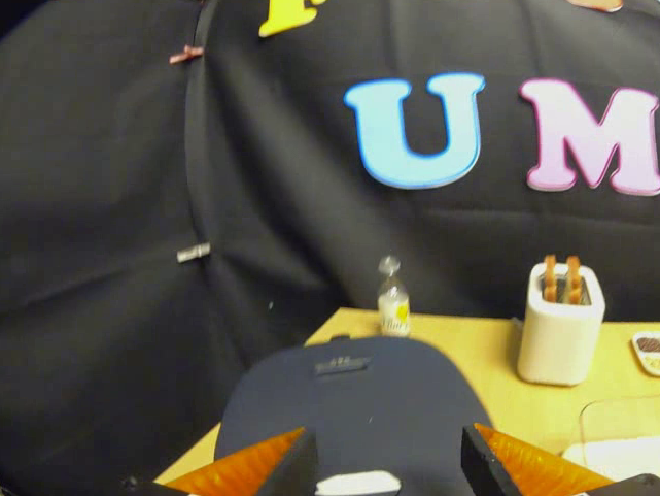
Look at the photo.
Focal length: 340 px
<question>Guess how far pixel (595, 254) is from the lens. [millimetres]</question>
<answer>566 mm</answer>
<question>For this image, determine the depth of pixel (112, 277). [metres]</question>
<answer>0.69 m</answer>
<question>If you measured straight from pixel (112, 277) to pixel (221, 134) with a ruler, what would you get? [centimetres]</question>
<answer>54 cm</answer>
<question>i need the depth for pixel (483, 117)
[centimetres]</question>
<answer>62 cm</answer>
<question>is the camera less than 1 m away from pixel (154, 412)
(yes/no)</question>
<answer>Yes</answer>
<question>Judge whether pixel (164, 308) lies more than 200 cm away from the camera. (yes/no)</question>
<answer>No</answer>
